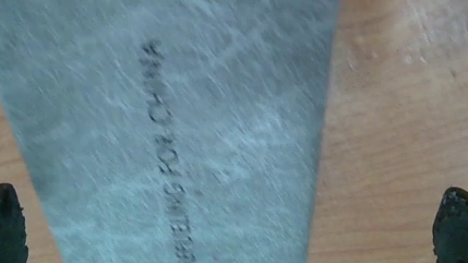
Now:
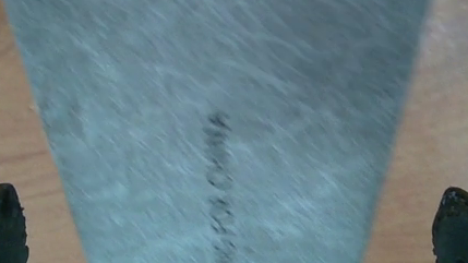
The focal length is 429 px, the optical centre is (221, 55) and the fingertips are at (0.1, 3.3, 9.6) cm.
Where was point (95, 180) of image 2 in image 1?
[40, 119]
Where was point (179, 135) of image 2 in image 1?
[116, 67]
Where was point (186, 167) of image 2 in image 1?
[126, 102]
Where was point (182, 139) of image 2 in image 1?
[119, 71]
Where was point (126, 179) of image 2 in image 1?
[69, 117]
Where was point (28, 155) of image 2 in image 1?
out of view
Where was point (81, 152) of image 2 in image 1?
[23, 88]
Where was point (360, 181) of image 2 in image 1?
[299, 114]
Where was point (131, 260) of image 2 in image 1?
[85, 207]
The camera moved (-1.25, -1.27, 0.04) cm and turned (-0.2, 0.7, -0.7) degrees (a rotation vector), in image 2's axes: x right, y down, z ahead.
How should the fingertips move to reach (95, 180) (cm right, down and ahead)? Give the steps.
In image 1: (40, 119)
Lens distortion: small
Without the rotation = (40, 119) rotated by (0.2, -0.7, 0.7) degrees = (33, 116)
Disparity in y = 116 - 180 = -64 px
Pixels from centre = 116 - 55 = 61 px
Depth = (focal length * move down - pixels from centre * move ahead) / disparity = (429 * (-1.27) - 61 * 0.04) / (-64) = (-544.83 - 2.44) / (-64) = -547.27 / (-64) = 8.6 cm
Right of the camera = (x - centre x) * depth / focal length = (95 - 221) * 8.6 / 429 = -2.5 cm
Down from the camera = (y - centre y) * depth / focal length = (180 - 55) * 8.6 / 429 = 2.5 cm
From the fingertips = (right, down, depth) - fingertips = (-2.5, 2.5, 8.6) - (0.1, 3.3, 9.6) = (-2.6, -0.8, -1.0) cm
Would closing now pinch that exact spot? maybe
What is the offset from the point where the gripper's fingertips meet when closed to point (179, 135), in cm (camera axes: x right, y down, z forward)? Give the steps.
In image 1: (116, 67)
Lens distortion: small
Without the rotation = (116, 67) rotated by (0.2, -0.7, 0.7) degrees = (110, 64)
Disparity in y = 64 - 135 = -71 px
Pixels from centre = 64 - 55 = 9 px
Depth = (focal length * move down - pixels from centre * move ahead) / disparity = (429 * (-1.27) - 9 * 0.04) / (-71) = (-544.83 - 0.36) / (-71) = -545.19 / (-71) = 7.7 cm
Right of the camera = (x - centre x) * depth / focal length = (179 - 221) * 7.7 / 429 = -0.8 cm
Down from the camera = (y - centre y) * depth / focal length = (135 - 55) * 7.7 / 429 = 1.4 cm
From the fingertips = (right, down, depth) - fingertips = (-0.8, 1.4, 7.7) - (0.1, 3.3, 9.6) = (-0.9, -1.9, -1.9) cm
Would closing now pinch that exact spot? no
